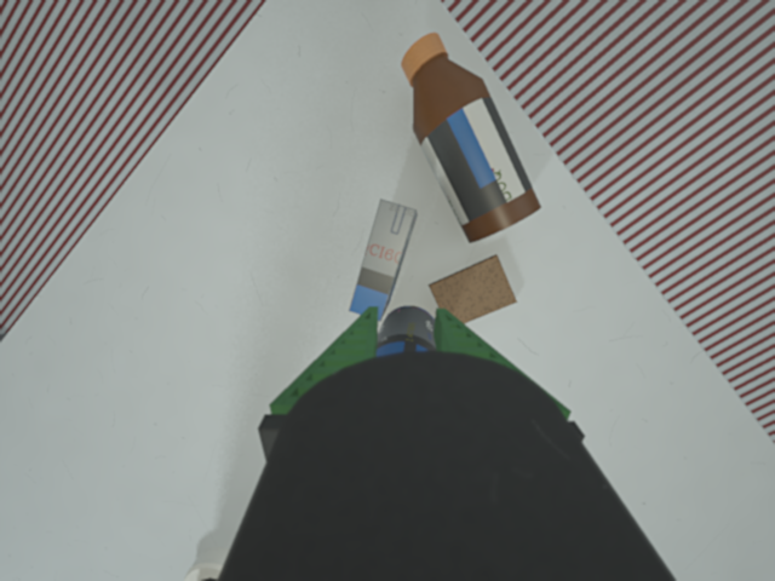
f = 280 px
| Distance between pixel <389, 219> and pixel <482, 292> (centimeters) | 10.7 |
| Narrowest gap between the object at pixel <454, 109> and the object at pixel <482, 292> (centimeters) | 2.1 |
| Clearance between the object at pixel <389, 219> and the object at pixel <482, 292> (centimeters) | 2.8 |
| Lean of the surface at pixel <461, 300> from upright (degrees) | 90 |
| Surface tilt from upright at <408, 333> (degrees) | 0 |
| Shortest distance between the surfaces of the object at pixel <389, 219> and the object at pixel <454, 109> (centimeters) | 2.4 |
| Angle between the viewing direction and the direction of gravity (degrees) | 14 |
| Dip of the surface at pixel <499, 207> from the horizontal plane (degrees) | 8 |
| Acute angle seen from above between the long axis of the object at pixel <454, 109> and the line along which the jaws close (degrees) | 60 |
